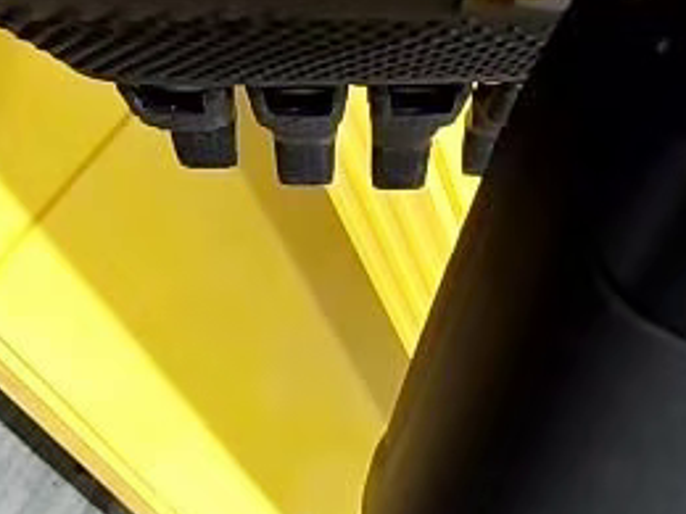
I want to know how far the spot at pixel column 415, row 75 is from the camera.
9.4 cm.

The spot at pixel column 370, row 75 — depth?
Approximately 9.5 cm.

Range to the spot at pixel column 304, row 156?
The spot at pixel column 304, row 156 sits about 17.0 cm away.

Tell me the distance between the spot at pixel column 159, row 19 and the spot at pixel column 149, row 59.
About 1.8 cm.

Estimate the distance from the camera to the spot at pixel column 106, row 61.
It's roughly 9.8 cm from the lens.

